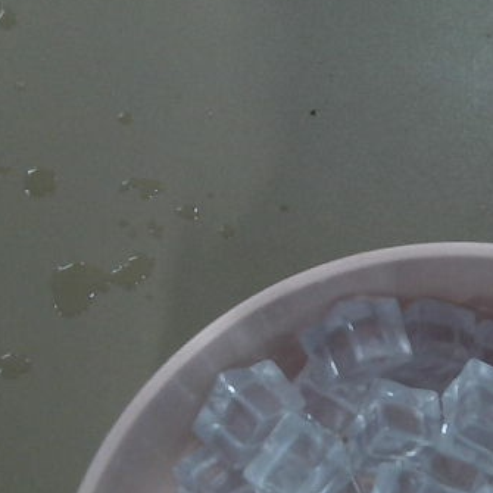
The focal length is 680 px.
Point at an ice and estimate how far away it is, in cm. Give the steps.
Location: (249, 399)
Opposite edges: (207, 444), (280, 371)
Size in pixels = √((280 − 207)² + (444 − 371)²) = 103 px
True size ≈ 3.0 cm
Depth = focal length × true size ÷ size in pixels = 680 × 3.0 ÷ 103 = 19.8 cm
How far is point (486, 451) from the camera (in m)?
0.197
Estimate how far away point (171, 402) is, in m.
0.179
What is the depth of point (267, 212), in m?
0.265
